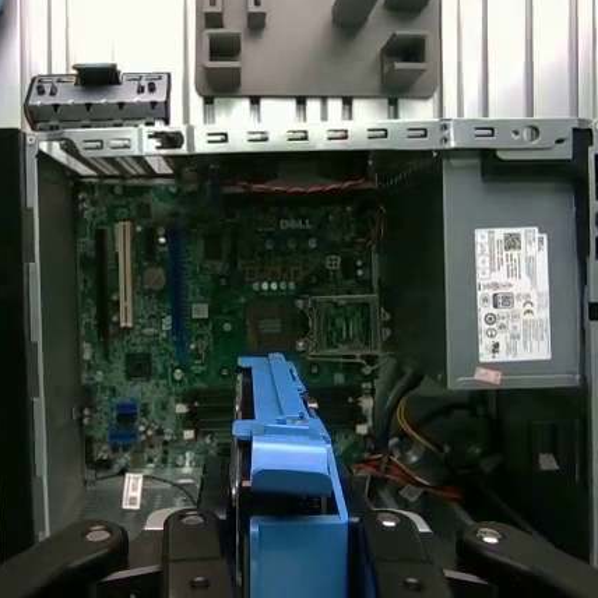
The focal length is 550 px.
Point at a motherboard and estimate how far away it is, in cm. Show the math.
Location: (200, 277)
Edges: (81, 330), (384, 321)
Apparent size = sqrt((384 - 81)**2 + (330 - 321)**2) = 303 px
True size ~ 24.8 cm
Depth = focal length * true size / apparent size = 550 * 24.8 / 303 = 45.0 cm
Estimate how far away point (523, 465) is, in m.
0.426
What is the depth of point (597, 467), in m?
0.312
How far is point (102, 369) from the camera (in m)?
0.461
